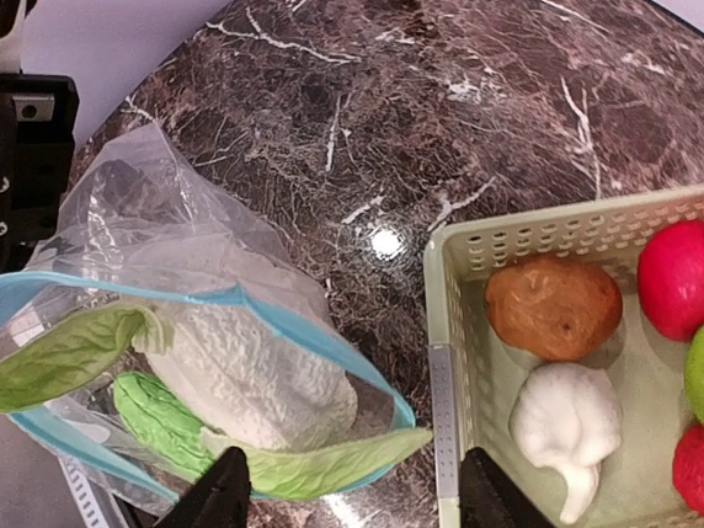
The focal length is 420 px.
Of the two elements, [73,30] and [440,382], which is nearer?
[440,382]

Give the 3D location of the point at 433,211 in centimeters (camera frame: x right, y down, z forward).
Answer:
(6.4, -4.1, 32.4)

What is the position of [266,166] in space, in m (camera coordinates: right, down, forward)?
(-0.082, -0.093, 0.392)

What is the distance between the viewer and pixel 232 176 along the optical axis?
0.403 metres

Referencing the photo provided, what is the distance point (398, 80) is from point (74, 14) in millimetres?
468

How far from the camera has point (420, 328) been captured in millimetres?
301

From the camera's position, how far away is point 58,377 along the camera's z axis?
0.308 feet

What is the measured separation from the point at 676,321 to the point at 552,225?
0.096 metres

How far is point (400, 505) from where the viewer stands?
26.5 centimetres

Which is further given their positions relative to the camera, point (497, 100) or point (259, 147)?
point (259, 147)

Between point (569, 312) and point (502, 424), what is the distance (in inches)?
3.66

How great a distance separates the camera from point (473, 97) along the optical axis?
342 mm

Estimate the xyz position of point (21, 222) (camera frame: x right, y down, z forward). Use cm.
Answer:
(-13.3, -1.6, 13.3)

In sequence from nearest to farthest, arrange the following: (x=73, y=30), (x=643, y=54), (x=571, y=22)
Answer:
1. (x=643, y=54)
2. (x=571, y=22)
3. (x=73, y=30)

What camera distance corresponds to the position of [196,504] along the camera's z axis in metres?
0.067

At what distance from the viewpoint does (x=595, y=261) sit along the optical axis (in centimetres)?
26.7

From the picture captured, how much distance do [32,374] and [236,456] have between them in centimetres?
6.2

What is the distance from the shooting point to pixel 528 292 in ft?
0.753

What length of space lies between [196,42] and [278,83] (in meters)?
0.204

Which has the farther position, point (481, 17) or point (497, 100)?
point (481, 17)

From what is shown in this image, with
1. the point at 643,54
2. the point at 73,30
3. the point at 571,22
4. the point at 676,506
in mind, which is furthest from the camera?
the point at 73,30

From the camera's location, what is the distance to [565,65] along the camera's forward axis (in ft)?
1.056

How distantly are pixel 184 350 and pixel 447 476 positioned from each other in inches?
5.83
